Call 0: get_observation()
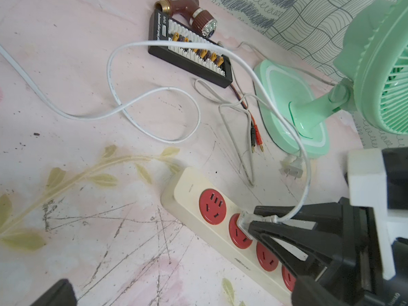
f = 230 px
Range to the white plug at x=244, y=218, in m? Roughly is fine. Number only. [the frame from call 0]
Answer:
0.26
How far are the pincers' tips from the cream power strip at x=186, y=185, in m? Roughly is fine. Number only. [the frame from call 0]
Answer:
0.15
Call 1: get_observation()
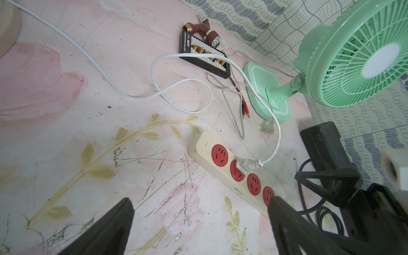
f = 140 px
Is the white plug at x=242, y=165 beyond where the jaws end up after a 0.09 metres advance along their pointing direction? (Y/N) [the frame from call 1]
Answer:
Y
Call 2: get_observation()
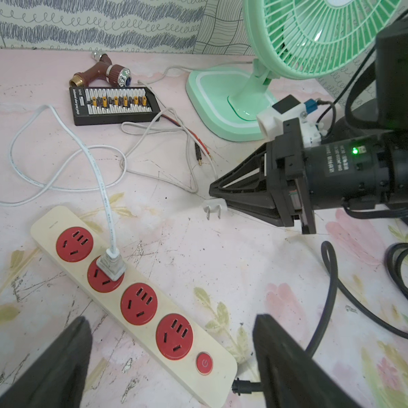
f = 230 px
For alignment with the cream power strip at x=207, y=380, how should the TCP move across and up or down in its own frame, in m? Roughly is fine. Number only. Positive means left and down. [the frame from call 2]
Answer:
-0.03, 0.15
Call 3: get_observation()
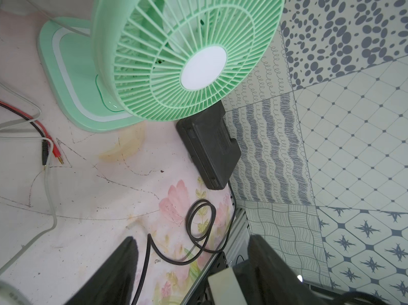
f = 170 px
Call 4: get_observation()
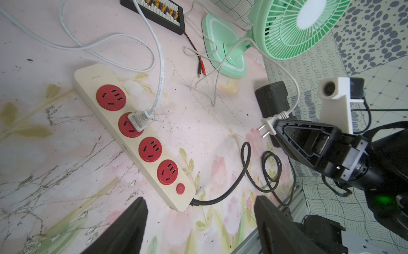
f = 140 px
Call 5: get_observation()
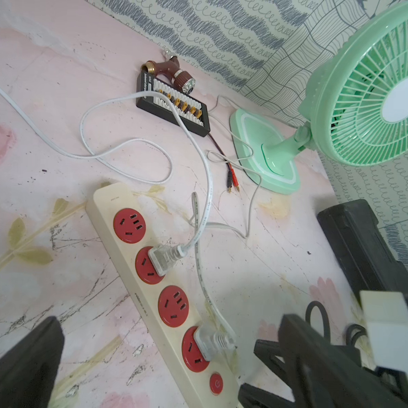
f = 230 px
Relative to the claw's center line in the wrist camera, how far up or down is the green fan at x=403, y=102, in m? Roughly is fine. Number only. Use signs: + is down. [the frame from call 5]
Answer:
-0.06
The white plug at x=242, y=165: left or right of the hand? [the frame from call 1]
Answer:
right
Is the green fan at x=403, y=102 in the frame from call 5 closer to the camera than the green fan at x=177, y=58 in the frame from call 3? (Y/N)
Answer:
N
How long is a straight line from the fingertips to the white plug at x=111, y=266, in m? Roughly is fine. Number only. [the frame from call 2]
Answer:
0.14
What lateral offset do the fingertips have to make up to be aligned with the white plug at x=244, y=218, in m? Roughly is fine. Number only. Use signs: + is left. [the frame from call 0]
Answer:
-0.07
